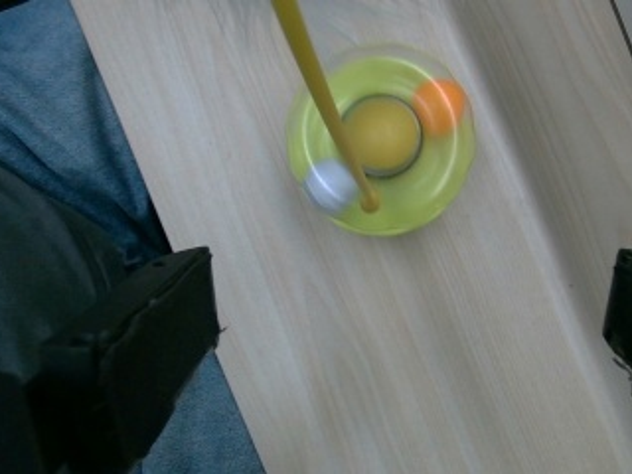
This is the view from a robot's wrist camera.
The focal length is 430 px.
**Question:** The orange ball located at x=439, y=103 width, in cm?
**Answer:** Approximately 2.1cm.

